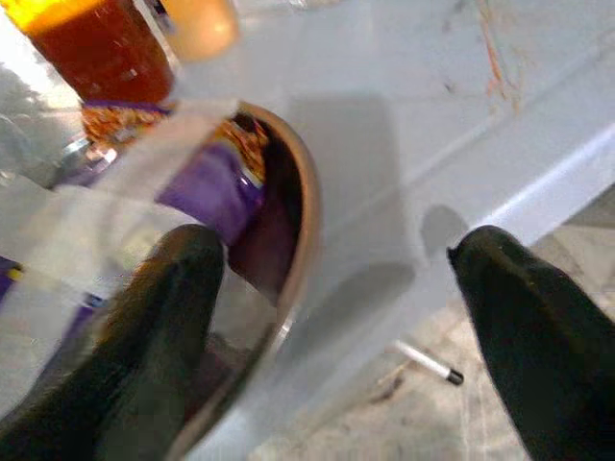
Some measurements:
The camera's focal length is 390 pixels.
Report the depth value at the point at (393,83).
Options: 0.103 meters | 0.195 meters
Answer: 0.195 meters
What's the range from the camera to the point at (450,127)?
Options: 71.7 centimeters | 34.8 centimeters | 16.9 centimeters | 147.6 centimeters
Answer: 16.9 centimeters
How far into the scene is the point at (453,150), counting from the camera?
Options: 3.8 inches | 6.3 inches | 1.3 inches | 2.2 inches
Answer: 6.3 inches
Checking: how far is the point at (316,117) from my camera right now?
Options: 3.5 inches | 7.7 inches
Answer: 7.7 inches
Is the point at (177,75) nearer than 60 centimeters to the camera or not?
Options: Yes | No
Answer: Yes
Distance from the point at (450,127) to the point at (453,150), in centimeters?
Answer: 1.4 centimeters
